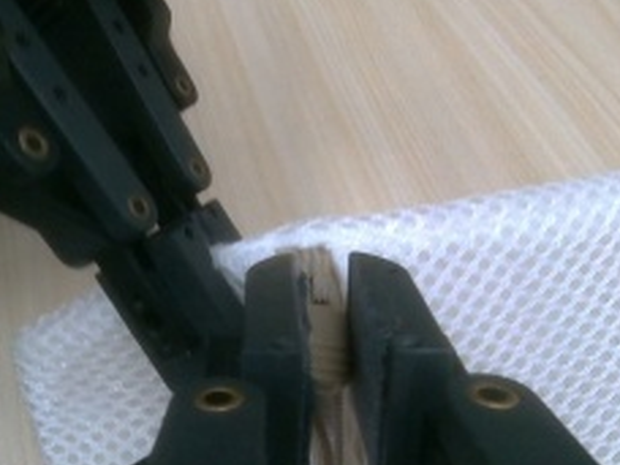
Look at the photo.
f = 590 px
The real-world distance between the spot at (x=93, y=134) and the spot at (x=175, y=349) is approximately 0.04 m.
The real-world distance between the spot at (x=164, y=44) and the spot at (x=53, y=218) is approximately 0.06 m.
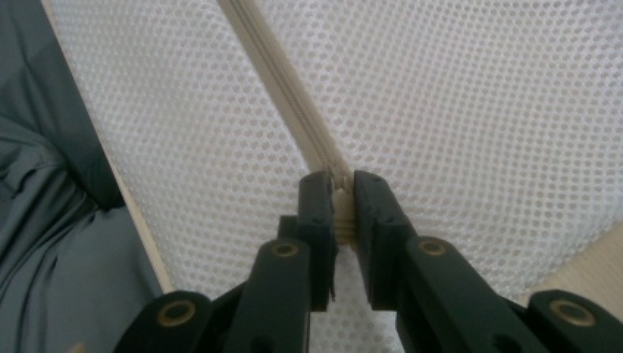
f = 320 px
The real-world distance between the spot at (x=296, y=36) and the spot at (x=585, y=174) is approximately 0.12 m.
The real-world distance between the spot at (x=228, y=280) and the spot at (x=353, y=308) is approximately 0.04 m.
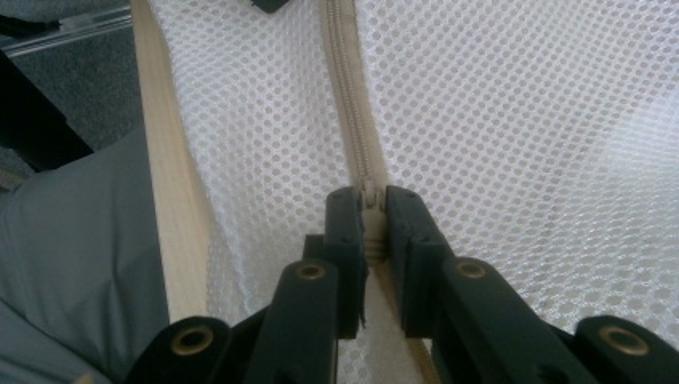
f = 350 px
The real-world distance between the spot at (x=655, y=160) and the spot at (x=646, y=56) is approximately 0.05 m.
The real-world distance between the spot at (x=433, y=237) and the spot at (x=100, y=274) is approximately 0.20 m.
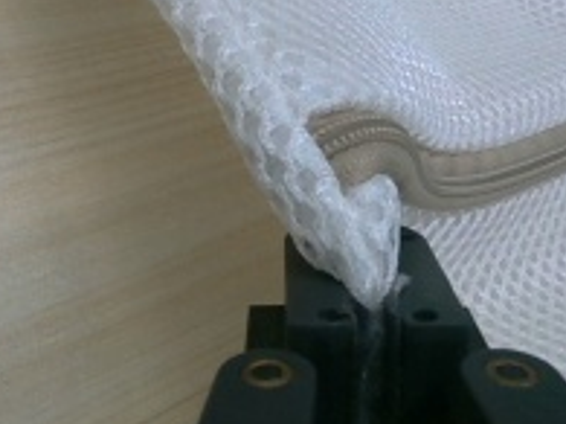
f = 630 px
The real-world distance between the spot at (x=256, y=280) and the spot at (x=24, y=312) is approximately 0.05 m.
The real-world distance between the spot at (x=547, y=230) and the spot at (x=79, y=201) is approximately 0.13 m.
